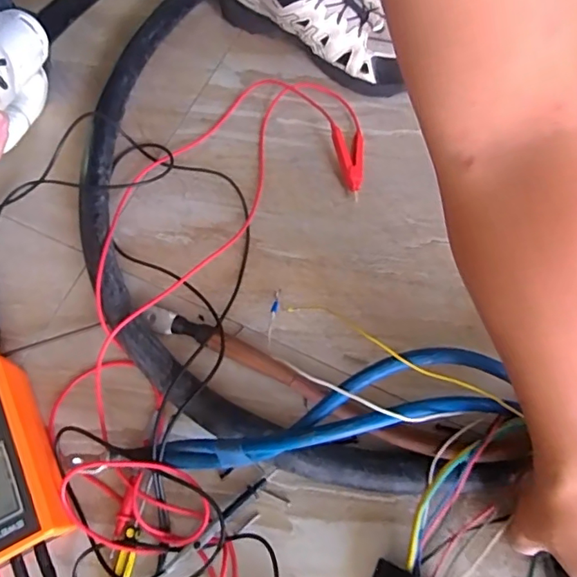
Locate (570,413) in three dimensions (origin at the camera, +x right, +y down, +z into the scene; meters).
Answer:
(0.150, 0.066, 0.295)

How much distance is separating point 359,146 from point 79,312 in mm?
343

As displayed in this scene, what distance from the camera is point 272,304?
491 mm

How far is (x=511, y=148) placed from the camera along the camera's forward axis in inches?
8.72

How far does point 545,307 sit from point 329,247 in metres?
0.284

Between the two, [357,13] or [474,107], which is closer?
[474,107]

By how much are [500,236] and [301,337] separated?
256mm

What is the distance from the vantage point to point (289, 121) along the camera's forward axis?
0.579m

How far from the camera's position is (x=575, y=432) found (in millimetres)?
302

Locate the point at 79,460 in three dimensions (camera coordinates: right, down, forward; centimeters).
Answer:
(-17.1, 14.1, 40.4)

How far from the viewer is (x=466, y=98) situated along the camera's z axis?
20.8 cm

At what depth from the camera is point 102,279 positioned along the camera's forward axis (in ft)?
1.478

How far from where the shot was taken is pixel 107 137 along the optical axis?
0.524 meters

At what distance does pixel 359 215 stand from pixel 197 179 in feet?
0.583

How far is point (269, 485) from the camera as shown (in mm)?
431

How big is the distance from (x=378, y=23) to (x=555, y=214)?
42.1 cm

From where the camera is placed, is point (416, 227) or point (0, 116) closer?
point (0, 116)

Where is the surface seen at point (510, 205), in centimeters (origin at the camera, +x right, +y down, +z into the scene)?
(9.9, -3.8, 23.9)

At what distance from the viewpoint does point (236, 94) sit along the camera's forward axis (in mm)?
594

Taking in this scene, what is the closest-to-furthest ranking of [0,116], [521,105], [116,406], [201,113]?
[521,105] → [0,116] → [116,406] → [201,113]

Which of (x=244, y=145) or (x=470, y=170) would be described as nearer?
(x=470, y=170)

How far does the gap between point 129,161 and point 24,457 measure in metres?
0.329

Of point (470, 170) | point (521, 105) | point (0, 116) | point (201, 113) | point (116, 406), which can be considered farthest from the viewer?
point (201, 113)
